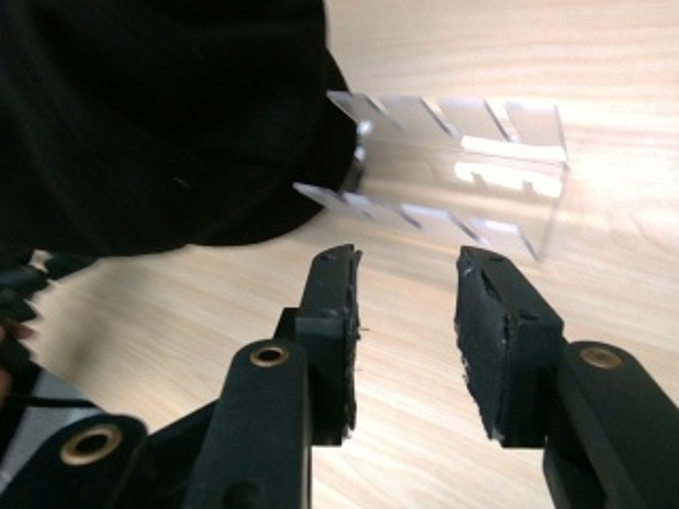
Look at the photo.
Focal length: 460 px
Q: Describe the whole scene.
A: Two black gripper jaws reach over a pale wood-grain surface, with nothing held between them. Beyond them lies a clear, slotted plastic rack, with a large black fabric item at the upper left. Some dark, blurry items are visible at the left edge.
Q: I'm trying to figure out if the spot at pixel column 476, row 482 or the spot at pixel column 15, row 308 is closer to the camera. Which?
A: the spot at pixel column 476, row 482
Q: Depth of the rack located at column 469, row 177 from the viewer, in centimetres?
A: 31 centimeters
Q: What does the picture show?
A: A black gripper's open jaws face a clear plastic rack with slotted sides and a black fabric item on a light wood-grain surface.
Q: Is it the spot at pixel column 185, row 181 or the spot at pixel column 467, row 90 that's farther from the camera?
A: the spot at pixel column 467, row 90
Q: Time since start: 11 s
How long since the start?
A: 11 s
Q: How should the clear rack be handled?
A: Grip it gently by a solid part, avoiding pressure on the thin upright tabs.
